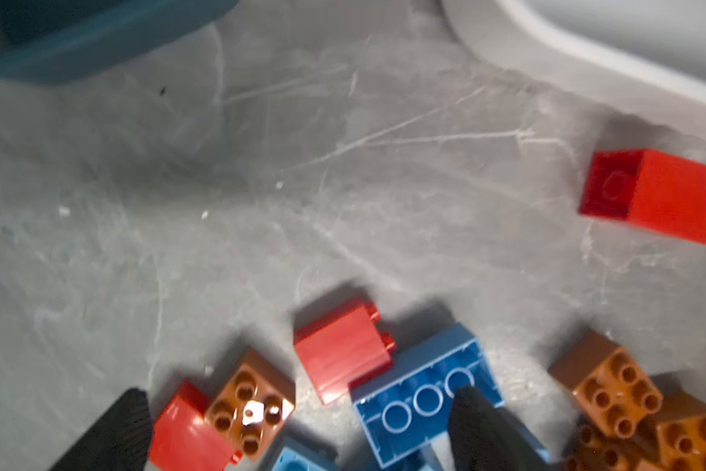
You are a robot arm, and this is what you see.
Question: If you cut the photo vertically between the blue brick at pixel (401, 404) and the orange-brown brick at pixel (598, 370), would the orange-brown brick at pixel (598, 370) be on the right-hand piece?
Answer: Yes

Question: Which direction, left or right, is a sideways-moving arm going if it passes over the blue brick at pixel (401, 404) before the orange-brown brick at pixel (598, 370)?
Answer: Right

